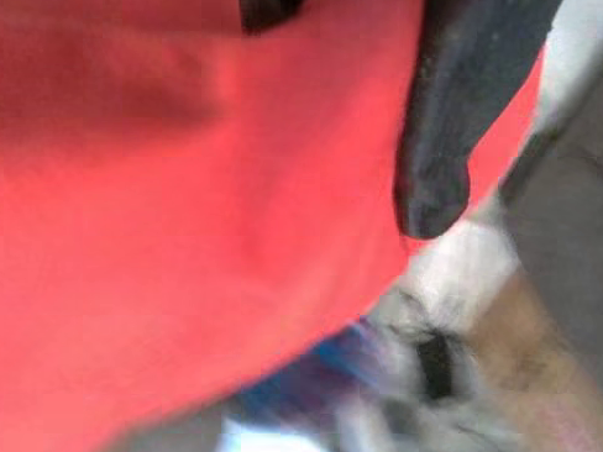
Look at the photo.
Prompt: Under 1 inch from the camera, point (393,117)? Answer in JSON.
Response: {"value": false}

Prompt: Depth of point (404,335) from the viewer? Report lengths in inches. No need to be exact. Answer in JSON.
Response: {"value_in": 40}

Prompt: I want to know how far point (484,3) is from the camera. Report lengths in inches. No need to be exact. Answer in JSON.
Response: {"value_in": 2}

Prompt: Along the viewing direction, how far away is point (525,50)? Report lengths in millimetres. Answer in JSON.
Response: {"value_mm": 63}

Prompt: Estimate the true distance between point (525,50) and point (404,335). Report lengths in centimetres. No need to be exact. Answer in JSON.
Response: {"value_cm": 101}

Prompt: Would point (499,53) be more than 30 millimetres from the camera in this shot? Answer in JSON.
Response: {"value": true}

